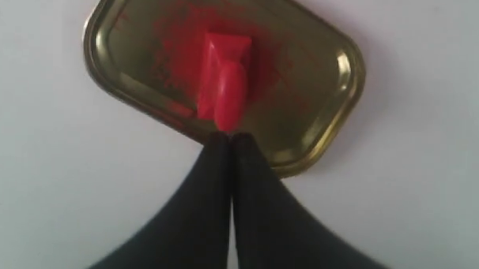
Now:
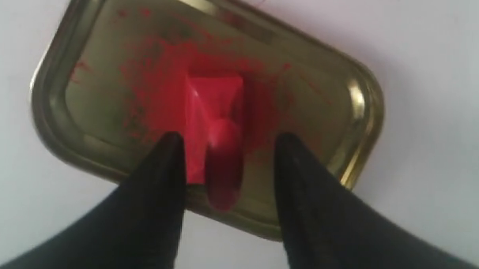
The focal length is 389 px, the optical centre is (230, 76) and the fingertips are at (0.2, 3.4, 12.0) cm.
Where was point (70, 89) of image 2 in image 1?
[113, 34]
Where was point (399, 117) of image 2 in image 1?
[378, 88]
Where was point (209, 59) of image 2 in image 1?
[225, 22]
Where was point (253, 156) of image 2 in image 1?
[252, 107]
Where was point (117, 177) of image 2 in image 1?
[144, 109]
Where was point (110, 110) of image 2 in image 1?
[142, 54]
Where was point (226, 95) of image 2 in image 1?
[237, 50]
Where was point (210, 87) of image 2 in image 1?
[225, 42]
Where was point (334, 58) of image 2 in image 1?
[329, 32]
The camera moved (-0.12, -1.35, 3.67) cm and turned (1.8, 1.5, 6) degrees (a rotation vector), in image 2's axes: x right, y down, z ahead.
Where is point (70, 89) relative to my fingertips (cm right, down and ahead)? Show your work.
Same point in image 1: (113, 34)
Lens distortion: small
Without the rotation = (113, 34) rotated by (-1.8, -1.5, -6) degrees = (99, 59)
Shift in y = 59 - 89 = -30 px
Pixels from centre = 59 - 76 = -17 px
Depth = (focal length × move down - pixels from centre × move ahead) / shift = (389 × (-1.35) - (-17) × 3.67) / (-30) = (-525.15 - (-62.39)) / (-30) = -462.76 / (-30) = 15.4 cm
Right of the camera = (x - centre x) × depth / focal length = (70 - 230) × 15.4 / 389 = -6.3 cm
Down from the camera = (y - centre y) × depth / focal length = (89 - 76) × 15.4 / 389 = 0.5 cm
Offset = (right, down, depth) - fingertips = (-6.3, 0.5, 15.4) - (0.2, 3.4, 12.0) = (-6.5, -2.9, 3.4) cm
Would closing now pinch that exact spot? no
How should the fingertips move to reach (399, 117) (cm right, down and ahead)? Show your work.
Same point in image 1: (378, 88)
Lens distortion: small
Without the rotation = (378, 88) rotated by (-1.8, -1.5, -6) degrees = (368, 85)
Shift in y = 85 - 117 = -32 px
Pixels from centre = 85 - 76 = 9 px
Depth = (focal length × move down - pixels from centre × move ahead) / shift = (389 × (-1.35) - 9 × 3.67) / (-32) = (-525.15 - 33.03) / (-32) = -558.18 / (-32) = 17.4 cm
Right of the camera = (x - centre x) × depth / focal length = (399 - 230) × 17.4 / 389 = 7.6 cm
Down from the camera = (y - centre y) × depth / focal length = (117 - 76) × 17.4 / 389 = 1.8 cm
Offset = (right, down, depth) - fingertips = (7.6, 1.8, 17.4) - (0.2, 3.4, 12.0) = (7.4, -1.6, 5.4) cm
Would closing now pinch that exact spot? no
